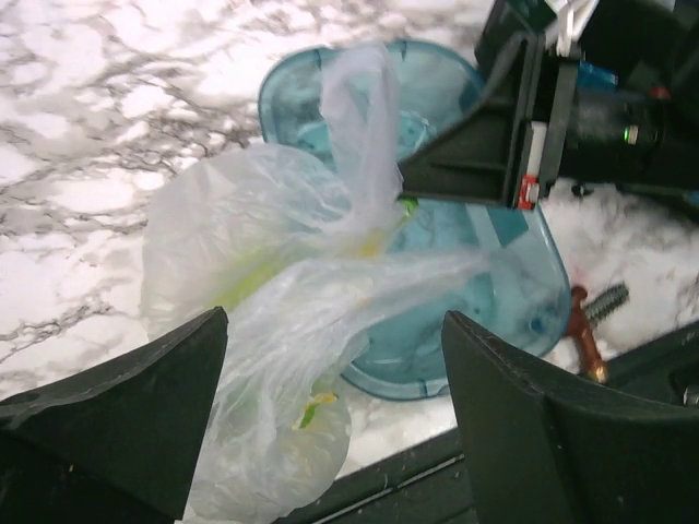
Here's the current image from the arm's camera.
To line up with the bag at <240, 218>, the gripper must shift left.
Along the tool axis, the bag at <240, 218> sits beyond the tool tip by 5.4 in.
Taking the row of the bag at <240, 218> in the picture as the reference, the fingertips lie below it.
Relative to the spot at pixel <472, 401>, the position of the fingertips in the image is higher.
